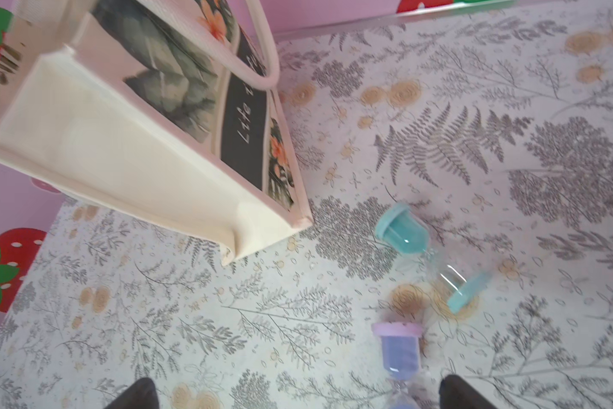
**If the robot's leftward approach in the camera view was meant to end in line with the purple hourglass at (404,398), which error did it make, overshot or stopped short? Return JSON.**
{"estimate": "overshot"}

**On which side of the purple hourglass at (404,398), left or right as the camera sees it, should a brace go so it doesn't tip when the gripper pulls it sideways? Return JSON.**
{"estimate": "left"}

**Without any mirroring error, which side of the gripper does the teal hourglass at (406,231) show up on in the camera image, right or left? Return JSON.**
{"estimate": "right"}

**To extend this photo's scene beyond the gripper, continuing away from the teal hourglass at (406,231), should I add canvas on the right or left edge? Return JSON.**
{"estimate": "left"}

